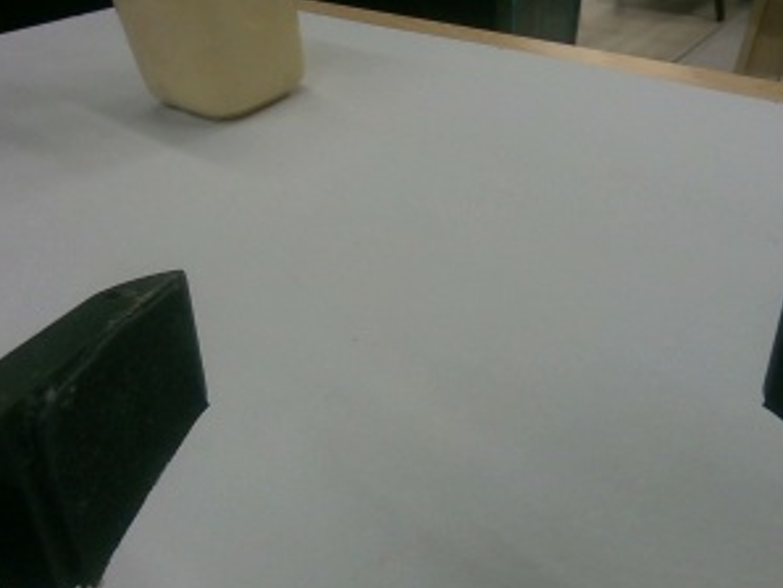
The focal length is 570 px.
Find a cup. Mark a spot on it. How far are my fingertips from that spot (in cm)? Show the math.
Where the fingertips would meet: at (488, 337), depth ≈ 11.2 cm
Cup: at (214, 43), depth ≈ 31.7 cm
Ahead = object depth − fingertip depth = 31.7 − 11.2 = 20.5 cm
Right of the fingertips ≈ -13.7 cm
Down from the fingertips ≈ -15.2 cm
Total distance = √(ahead² + right² + down²) = √(20.5² + (-13.7)² + (-15.2)²) = 29.0 cm
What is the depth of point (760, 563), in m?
0.140
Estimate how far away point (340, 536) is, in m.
0.149
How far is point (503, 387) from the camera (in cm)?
18.6
